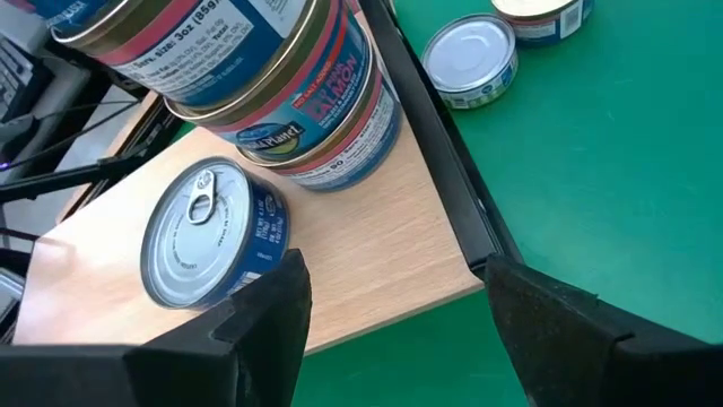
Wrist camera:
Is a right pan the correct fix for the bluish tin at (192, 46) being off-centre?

no

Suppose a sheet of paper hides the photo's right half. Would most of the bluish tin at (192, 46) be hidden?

no

